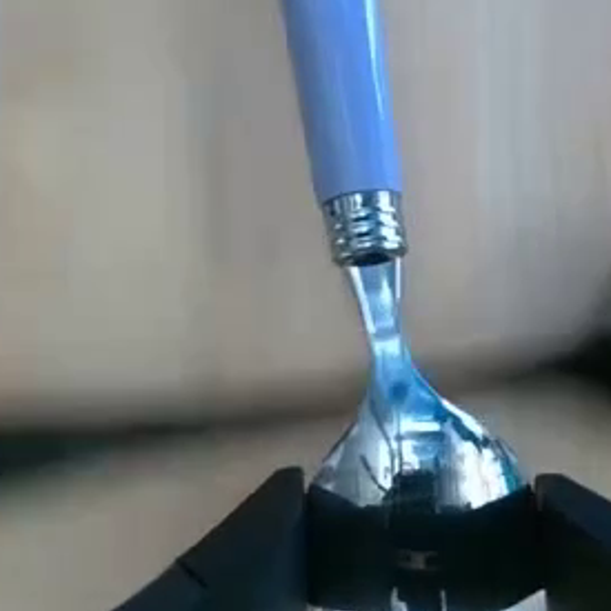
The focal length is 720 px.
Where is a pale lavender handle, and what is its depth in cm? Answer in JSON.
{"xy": [329, 89], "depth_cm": 10.4}
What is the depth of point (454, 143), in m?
0.12
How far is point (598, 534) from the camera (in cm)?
8.3
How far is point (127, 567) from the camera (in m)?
0.12
